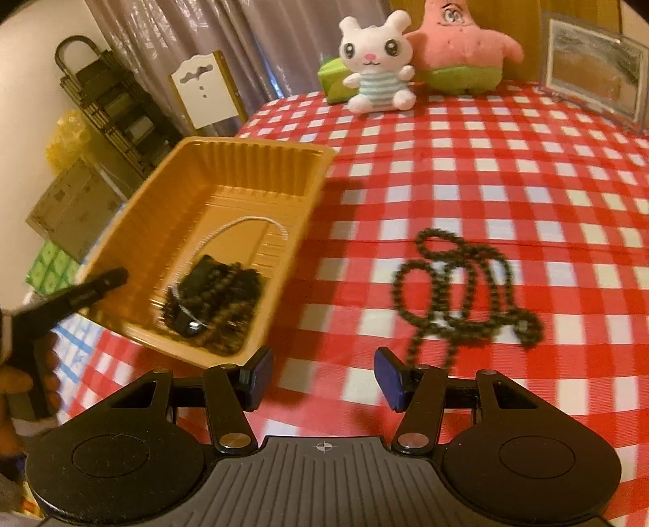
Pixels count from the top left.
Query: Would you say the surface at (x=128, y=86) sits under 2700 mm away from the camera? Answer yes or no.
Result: Yes.
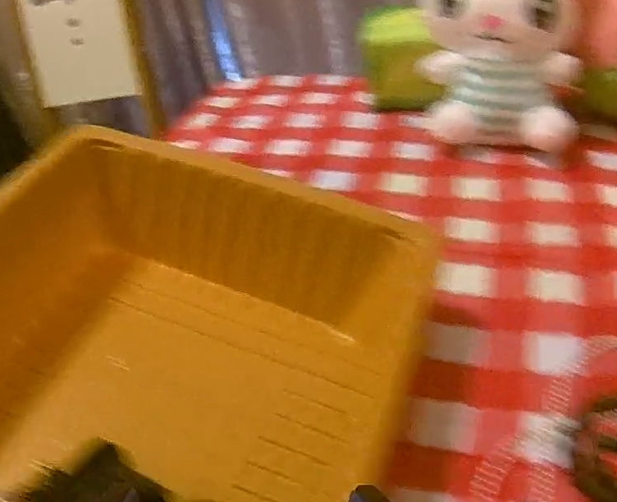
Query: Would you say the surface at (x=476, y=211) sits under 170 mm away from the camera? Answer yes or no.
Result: No.
